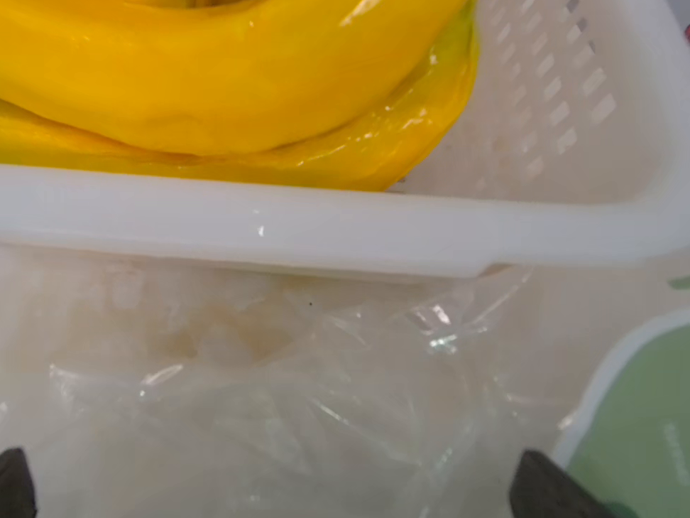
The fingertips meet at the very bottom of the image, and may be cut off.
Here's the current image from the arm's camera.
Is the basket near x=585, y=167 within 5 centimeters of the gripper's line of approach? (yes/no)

No.

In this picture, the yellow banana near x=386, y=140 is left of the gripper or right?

right

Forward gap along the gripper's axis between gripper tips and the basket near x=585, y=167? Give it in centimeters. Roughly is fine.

7

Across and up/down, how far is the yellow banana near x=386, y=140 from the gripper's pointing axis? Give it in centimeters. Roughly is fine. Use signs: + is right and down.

3, -5

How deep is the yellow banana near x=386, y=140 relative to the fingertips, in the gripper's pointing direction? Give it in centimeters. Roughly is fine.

6

